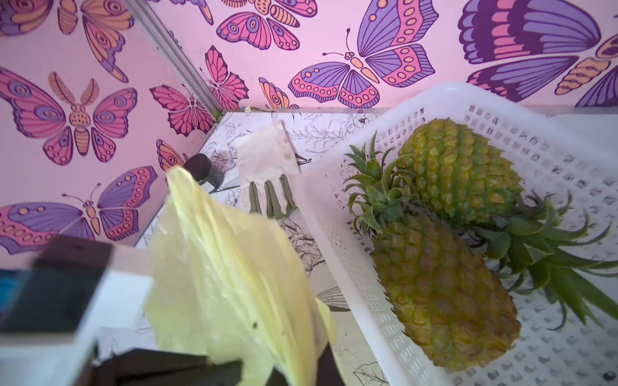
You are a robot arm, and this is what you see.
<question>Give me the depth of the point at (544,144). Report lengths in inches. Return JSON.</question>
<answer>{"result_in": 8.9}</answer>
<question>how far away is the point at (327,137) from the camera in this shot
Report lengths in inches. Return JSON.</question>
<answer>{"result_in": 18.3}</answer>
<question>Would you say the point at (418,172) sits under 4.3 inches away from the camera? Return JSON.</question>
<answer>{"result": false}</answer>
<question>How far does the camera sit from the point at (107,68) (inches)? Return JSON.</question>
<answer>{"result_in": 18.5}</answer>
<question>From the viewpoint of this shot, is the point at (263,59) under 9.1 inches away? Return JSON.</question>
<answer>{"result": false}</answer>
